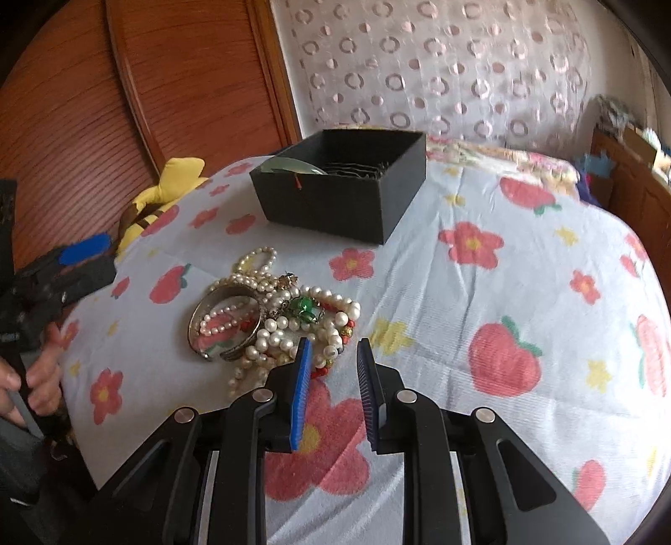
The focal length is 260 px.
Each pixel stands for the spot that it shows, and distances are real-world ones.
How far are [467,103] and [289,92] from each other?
4.706 feet

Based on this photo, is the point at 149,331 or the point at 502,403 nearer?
the point at 502,403

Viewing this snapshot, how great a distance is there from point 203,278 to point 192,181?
56.0cm

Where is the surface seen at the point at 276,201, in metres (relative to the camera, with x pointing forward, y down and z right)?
(0.219, -0.073, -0.052)

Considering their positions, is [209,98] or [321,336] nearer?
[321,336]

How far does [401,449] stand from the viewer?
65 millimetres

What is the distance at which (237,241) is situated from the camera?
0.237 meters

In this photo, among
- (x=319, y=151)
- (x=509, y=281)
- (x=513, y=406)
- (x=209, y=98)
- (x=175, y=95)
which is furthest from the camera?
(x=209, y=98)

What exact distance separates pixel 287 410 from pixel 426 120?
2.090 m

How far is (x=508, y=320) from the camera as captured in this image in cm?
13.2

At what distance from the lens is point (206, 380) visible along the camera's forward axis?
141 mm

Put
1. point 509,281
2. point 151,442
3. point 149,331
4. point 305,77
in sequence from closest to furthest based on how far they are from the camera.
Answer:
point 151,442 → point 509,281 → point 149,331 → point 305,77

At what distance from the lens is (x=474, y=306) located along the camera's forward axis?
5.69 inches

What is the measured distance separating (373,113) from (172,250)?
2.016m

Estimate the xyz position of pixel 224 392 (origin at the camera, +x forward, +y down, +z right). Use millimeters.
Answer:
(134, 65, -66)

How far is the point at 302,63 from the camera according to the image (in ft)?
5.039

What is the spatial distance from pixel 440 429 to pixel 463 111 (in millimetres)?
2050

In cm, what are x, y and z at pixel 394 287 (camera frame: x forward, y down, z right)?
(16.7, 0.3, 4.0)

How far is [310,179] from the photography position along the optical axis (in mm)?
179

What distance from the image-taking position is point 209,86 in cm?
70.3

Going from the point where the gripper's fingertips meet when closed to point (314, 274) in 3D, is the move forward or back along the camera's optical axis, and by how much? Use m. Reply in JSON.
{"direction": "forward", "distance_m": 0.058}

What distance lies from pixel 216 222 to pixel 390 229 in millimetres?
200

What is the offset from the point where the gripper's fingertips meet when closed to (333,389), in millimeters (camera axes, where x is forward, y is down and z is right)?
(-1, 19, -2)

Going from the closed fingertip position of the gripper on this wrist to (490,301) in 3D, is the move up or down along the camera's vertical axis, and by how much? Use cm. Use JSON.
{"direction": "up", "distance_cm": 2.5}

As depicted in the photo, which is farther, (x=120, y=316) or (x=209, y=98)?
(x=209, y=98)

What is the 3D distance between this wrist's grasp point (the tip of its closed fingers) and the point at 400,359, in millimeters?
35

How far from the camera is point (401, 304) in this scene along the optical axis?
0.157 m
